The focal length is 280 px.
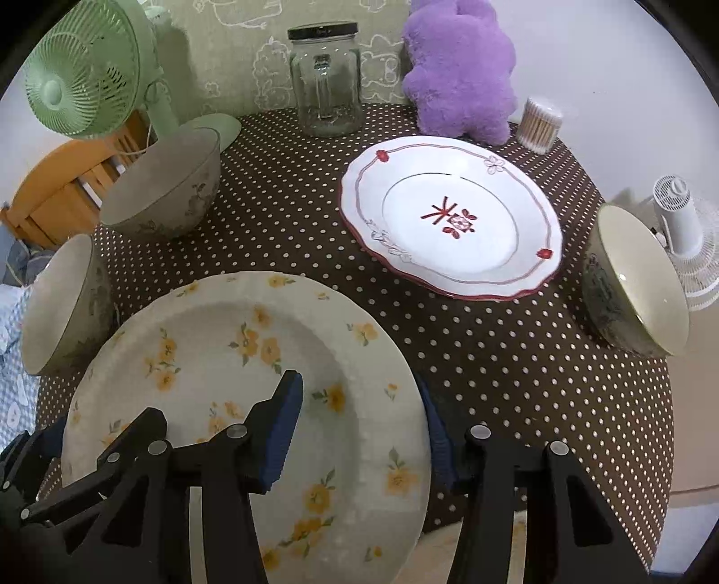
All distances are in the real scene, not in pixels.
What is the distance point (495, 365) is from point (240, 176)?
286mm

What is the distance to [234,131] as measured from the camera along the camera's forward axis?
0.293 meters

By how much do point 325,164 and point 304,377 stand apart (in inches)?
8.31

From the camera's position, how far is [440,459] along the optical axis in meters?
0.073

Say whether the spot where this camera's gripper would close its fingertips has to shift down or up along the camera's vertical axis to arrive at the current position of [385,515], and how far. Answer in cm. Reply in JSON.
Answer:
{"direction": "down", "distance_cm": 3.3}

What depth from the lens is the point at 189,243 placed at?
211 millimetres

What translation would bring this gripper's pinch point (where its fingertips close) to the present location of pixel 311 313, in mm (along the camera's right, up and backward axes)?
(-23, 34, -3)

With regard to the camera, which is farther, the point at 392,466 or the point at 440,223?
the point at 440,223

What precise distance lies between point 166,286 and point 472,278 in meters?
0.230

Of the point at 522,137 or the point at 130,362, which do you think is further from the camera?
the point at 522,137

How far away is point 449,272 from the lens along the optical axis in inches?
6.77

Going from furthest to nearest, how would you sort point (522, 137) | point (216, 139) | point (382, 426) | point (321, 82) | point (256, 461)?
point (522, 137)
point (321, 82)
point (216, 139)
point (382, 426)
point (256, 461)

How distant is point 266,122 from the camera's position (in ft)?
1.019

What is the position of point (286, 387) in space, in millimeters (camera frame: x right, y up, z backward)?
(-27, -31, -100)

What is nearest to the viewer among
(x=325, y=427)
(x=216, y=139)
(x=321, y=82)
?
(x=325, y=427)

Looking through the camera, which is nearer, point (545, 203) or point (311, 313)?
point (311, 313)

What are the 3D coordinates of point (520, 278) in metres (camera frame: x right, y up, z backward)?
(0.101, 0.018, -0.149)

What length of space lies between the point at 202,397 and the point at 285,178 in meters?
0.207

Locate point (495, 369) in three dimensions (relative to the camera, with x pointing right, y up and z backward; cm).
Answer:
(8.6, -3.9, -15.5)

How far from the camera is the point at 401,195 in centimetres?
21.3

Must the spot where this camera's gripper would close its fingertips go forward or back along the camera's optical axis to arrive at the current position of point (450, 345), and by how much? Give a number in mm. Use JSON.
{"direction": "forward", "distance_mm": 34}

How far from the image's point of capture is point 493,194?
21.2 centimetres

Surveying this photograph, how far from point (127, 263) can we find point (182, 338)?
15.8 cm

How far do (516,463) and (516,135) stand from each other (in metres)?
0.398

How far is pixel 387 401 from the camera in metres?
0.100

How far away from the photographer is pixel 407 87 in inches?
9.18

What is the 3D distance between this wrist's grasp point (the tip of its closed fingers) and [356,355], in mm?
21
